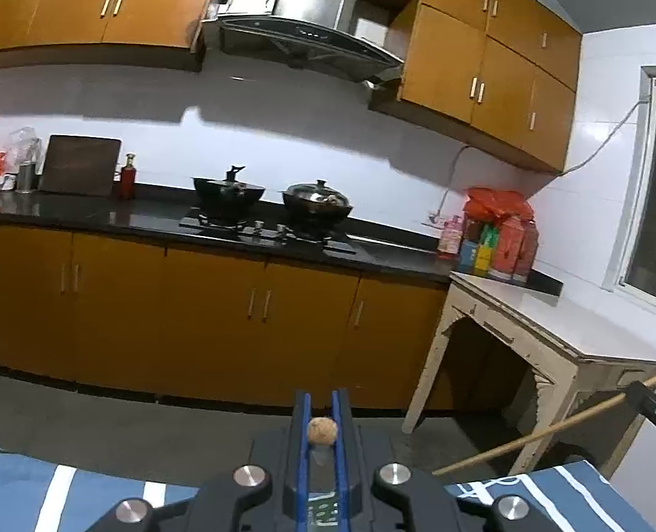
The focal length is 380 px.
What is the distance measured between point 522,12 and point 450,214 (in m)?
1.32

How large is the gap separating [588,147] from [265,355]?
2027 millimetres

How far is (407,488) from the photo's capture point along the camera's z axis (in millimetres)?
70

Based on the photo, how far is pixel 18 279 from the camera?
1.16m

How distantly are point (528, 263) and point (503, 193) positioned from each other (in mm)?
446

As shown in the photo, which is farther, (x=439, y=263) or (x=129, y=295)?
(x=439, y=263)

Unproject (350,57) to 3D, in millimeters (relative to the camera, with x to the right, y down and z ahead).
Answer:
(96, -900, 1466)

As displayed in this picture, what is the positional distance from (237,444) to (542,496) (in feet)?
3.83

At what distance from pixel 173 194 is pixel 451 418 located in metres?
1.87

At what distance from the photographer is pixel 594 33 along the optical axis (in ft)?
5.22

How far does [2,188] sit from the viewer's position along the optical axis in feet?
4.65

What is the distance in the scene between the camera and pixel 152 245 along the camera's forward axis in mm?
1288

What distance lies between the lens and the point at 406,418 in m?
1.70

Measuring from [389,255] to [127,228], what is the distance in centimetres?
114.0

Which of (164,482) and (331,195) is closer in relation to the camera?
(164,482)

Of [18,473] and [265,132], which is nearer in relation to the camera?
[18,473]

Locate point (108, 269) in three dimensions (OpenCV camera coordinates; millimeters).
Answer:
(-814, -5, 1263)

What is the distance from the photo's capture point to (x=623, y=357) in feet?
3.01

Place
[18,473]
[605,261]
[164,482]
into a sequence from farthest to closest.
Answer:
[605,261], [164,482], [18,473]

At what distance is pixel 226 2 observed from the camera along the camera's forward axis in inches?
61.55

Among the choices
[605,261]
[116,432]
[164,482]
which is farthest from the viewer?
[605,261]

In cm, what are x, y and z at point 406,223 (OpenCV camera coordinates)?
(44.0, -24.5, 212.8)

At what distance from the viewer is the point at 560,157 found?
1.86 m
